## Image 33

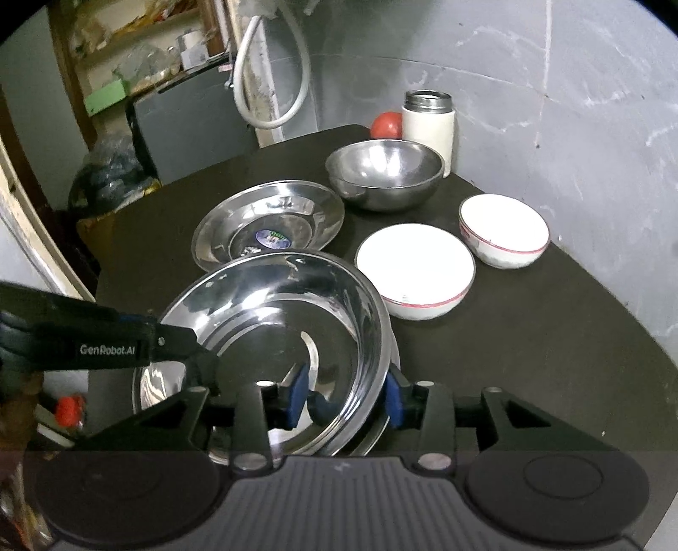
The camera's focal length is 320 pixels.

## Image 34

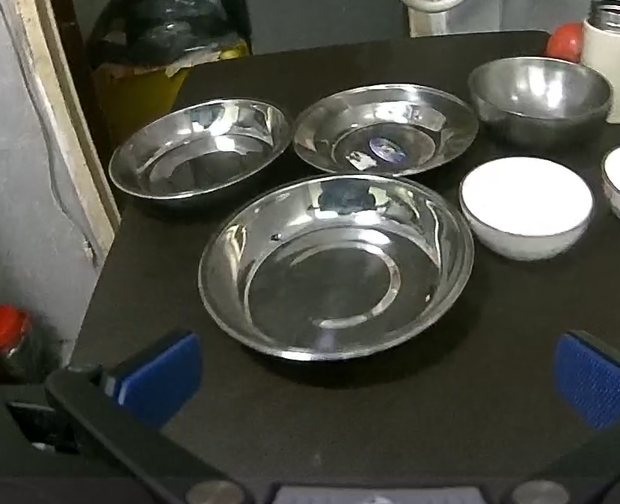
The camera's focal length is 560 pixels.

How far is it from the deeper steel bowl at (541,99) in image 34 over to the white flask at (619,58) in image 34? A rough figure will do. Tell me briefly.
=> About 84 millimetres, straight-line.
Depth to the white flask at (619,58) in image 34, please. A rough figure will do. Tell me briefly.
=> It's roughly 410 millimetres from the lens.
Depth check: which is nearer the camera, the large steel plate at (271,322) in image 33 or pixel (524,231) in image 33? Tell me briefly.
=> the large steel plate at (271,322) in image 33
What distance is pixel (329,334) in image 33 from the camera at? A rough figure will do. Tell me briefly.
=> It's roughly 180 millimetres from the lens.
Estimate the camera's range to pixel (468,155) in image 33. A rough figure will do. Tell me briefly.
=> Approximately 345 millimetres.
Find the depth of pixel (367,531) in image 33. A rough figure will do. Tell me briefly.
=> That's 37 millimetres.
